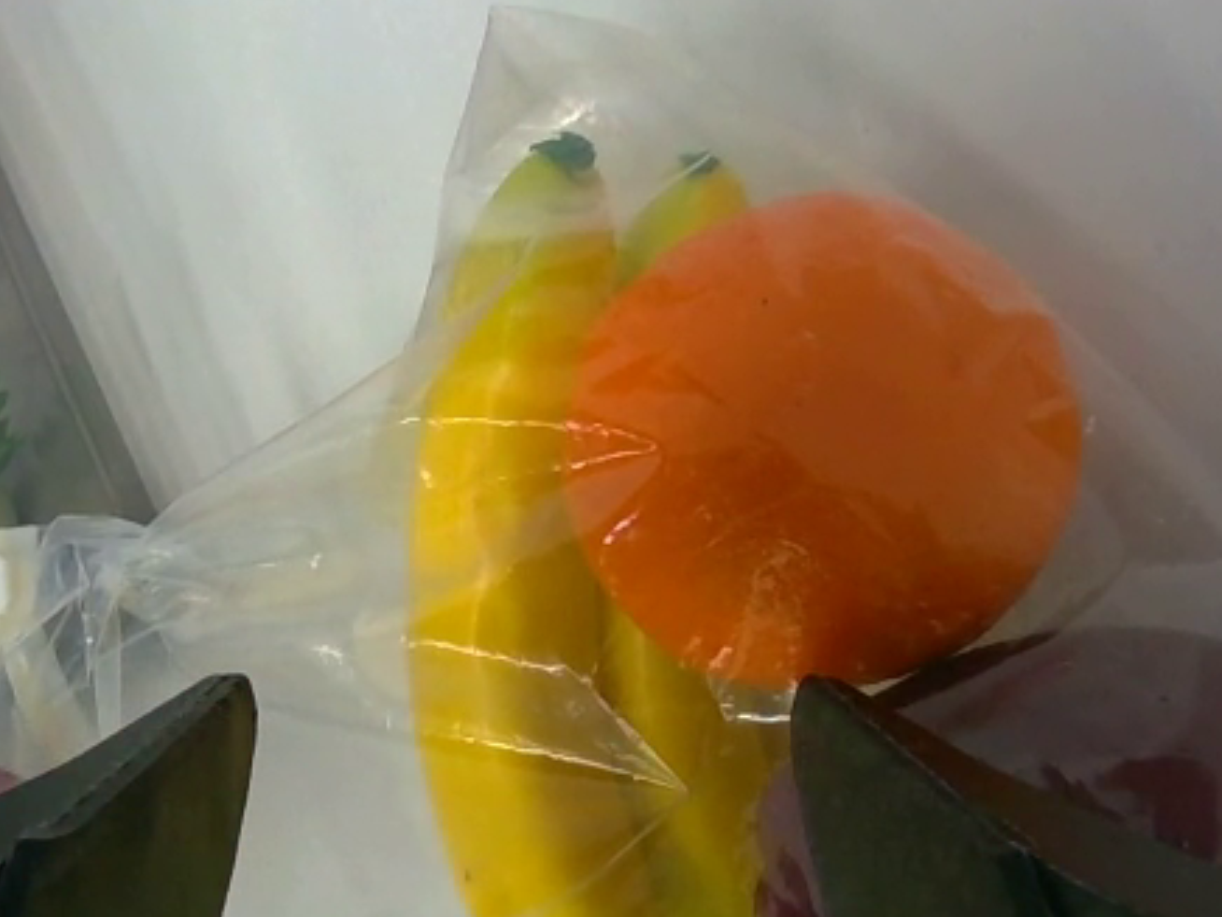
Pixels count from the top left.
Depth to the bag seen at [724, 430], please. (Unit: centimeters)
15.0 cm
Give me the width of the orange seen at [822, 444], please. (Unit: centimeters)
7.1 cm
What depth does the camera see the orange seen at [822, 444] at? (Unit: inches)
5.8 in
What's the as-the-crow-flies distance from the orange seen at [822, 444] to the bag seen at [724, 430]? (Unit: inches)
0.5 in
